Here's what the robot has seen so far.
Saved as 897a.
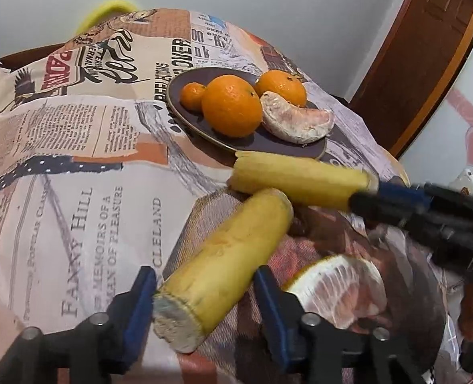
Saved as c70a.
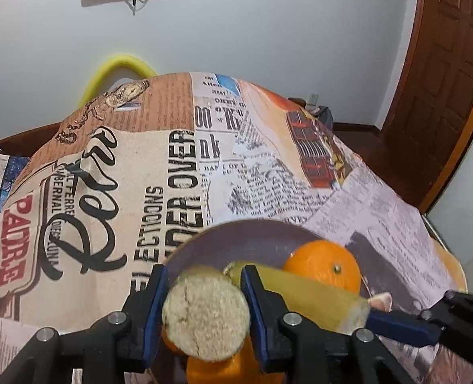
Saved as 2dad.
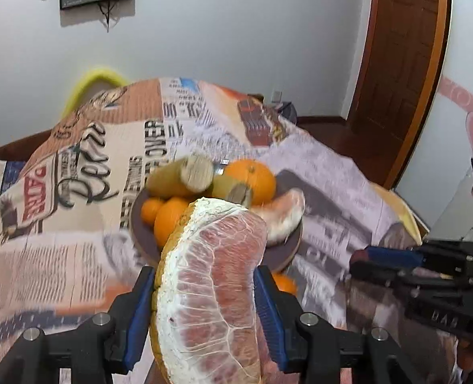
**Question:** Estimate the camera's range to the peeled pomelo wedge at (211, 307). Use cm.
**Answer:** 9.9

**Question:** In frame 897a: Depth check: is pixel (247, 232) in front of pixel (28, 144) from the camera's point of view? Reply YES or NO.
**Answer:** YES

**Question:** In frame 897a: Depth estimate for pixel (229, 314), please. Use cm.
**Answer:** 12.5

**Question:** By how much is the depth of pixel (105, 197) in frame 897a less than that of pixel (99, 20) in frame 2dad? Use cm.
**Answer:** 78.0

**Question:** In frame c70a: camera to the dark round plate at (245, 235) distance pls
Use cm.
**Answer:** 22.0

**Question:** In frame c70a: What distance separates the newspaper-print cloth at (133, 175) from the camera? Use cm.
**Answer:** 32.2

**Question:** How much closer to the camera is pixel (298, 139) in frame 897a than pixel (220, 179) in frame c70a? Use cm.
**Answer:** 7.5

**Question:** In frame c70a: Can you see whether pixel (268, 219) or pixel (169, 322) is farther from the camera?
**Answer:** pixel (268, 219)

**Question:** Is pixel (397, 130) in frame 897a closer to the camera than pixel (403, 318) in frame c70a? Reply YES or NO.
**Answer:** NO

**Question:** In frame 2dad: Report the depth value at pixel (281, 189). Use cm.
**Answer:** 31.9

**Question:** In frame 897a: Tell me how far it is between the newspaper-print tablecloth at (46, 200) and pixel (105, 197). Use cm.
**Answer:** 4.1

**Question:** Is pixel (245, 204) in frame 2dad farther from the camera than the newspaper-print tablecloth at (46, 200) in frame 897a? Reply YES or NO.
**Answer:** YES

